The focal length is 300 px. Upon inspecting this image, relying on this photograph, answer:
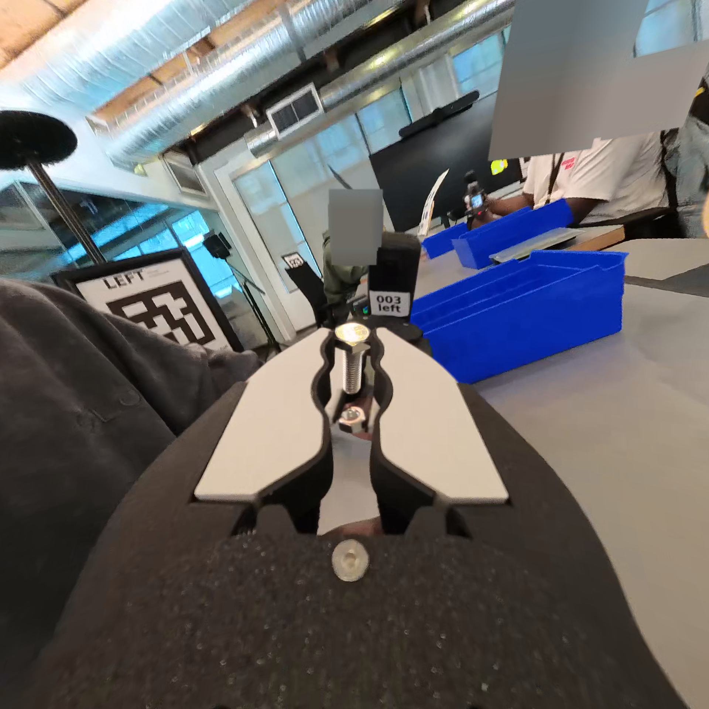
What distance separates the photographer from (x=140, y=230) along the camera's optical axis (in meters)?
4.35

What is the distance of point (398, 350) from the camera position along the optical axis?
0.11 metres

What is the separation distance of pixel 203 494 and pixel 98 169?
4.03 metres

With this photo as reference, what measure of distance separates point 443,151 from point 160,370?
411.8 cm

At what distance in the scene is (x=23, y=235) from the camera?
304.8cm

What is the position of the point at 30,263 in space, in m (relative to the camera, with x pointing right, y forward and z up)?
(-3.536, 3.250, 0.998)

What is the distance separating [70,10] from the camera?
2315 millimetres

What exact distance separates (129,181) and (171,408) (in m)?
3.95

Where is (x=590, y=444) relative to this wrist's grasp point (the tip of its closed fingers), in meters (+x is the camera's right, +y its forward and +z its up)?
(0.211, 0.123, -0.090)

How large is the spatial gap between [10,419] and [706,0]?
726.7cm

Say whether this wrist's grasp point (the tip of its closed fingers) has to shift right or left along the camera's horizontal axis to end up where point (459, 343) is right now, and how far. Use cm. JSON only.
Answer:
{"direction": "right", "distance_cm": 14.0}

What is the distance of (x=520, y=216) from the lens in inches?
34.04

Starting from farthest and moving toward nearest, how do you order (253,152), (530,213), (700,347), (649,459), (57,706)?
(253,152) > (530,213) > (700,347) > (649,459) > (57,706)

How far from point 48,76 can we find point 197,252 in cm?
272.4

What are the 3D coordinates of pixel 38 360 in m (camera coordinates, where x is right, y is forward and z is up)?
(-0.317, 0.299, -0.006)

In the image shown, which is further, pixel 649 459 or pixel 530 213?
pixel 530 213

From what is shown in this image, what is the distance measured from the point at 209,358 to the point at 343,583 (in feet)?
1.50

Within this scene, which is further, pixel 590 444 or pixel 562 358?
pixel 562 358

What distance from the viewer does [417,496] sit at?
0.07m

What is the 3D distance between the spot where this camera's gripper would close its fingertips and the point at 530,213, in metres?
0.96

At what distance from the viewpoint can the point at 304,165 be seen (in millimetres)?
4766

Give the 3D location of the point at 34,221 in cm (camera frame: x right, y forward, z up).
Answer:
(-329.7, 306.2, 136.6)

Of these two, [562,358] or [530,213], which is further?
[530,213]

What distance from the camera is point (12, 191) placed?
278.5 cm

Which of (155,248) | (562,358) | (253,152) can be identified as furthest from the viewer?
(155,248)

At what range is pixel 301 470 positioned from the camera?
0.07 meters

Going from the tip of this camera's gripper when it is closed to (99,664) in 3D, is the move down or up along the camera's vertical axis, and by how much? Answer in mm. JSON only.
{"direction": "down", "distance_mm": 50}
